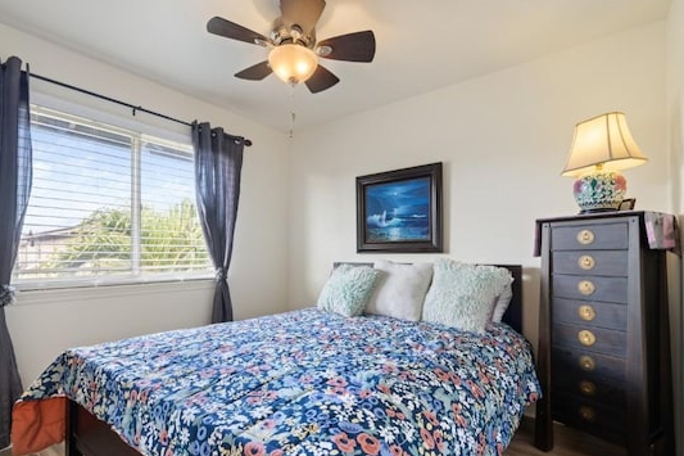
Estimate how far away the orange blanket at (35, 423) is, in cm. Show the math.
Opposite edges: (37, 399), (37, 452)
True span ≈ 26.7 cm
Span in pixels = 452 − 399 = 53 px
Focal length ≈ 350 px
Depth = focal length × true span / span in pixels = 350 × 26.7 / 53 = 176.3 cm
